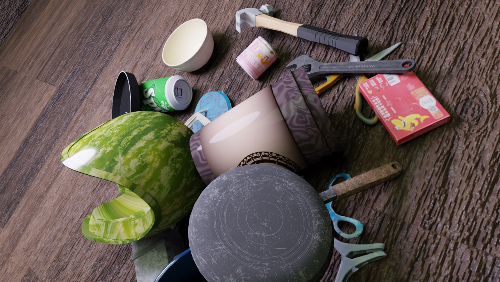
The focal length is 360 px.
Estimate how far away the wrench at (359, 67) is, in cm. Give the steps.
Edge pixels: (287, 66), (411, 71)
Actual size across the line of sight ≈ 23.9 cm
Apparent size = √((411 - 287)² + (71 - 66)²) = 124 px
Depth = focal length · actual size / apparent size = 360 · 23.9 / 124 = 69.4 cm
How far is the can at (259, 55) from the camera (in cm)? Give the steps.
Edge pixels: (270, 44), (244, 70)
Actual size across the line of sight ≈ 8.4 cm
Apparent size = √((270 - 244)² + (70 - 44)²) = 37 px
Depth = focal length · actual size / apparent size = 360 · 8.4 / 37 = 81.7 cm
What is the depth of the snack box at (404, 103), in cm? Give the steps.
Edge pixels: (379, 73), (421, 135)
Actual size across the line of sight ≈ 12.5 cm
Apparent size = √((421 - 379)² + (135 - 73)²) = 75 px
Depth = focal length · actual size / apparent size = 360 · 12.5 / 75 = 60.0 cm
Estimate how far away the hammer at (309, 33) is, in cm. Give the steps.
Edge pixels: (235, 15), (368, 42)
Actual size across the line of sight ≈ 29.4 cm
Apparent size = √((368 - 235)² + (42 - 15)²) = 136 px
Depth = focal length · actual size / apparent size = 360 · 29.4 / 136 = 77.8 cm
